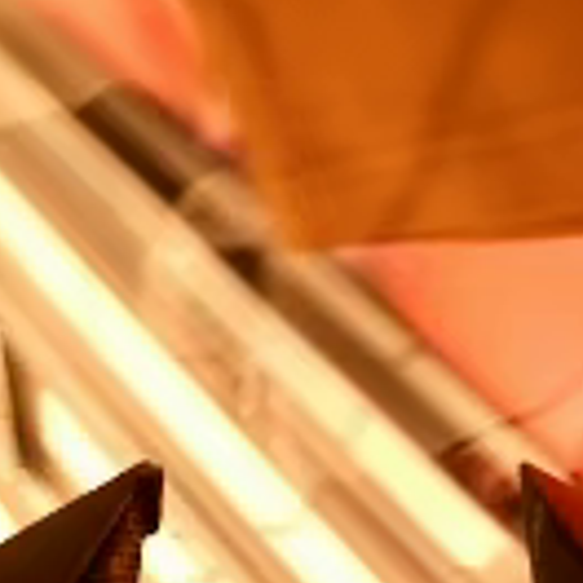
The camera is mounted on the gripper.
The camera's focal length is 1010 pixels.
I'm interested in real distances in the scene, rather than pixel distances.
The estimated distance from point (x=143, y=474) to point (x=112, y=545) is 1.8 centimeters.
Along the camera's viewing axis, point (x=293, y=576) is 35.8 centimeters out.
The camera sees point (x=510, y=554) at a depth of 26.1 centimeters.
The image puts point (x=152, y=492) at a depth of 15.8 centimeters.
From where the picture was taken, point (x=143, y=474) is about 15.5 centimeters away.
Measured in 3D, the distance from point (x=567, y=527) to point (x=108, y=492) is 6.6 centimeters.
